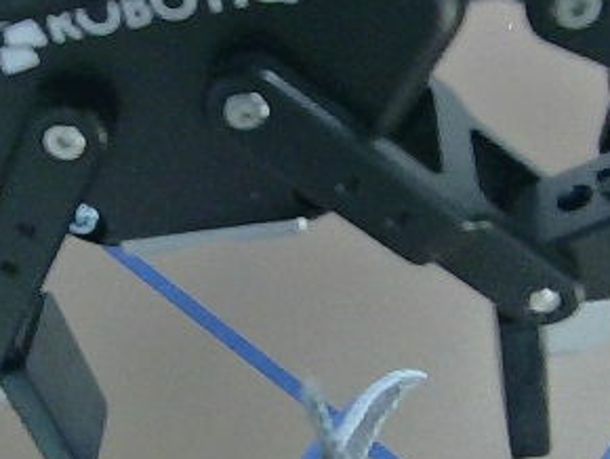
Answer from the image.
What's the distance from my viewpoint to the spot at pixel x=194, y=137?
15 centimetres.
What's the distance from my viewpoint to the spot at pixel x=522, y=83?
68 centimetres.
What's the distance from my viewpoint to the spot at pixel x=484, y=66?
68 centimetres.
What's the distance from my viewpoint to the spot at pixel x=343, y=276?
59 centimetres.
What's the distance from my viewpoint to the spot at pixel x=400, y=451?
54 centimetres.
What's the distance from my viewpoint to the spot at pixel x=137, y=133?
15 centimetres.
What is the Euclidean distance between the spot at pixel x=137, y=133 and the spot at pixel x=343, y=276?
45 centimetres.
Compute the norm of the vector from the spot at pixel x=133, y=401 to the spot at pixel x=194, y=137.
42 centimetres.
